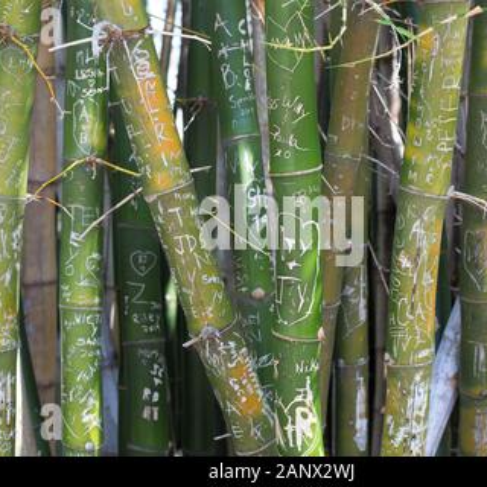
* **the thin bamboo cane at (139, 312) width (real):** 0.3 feet
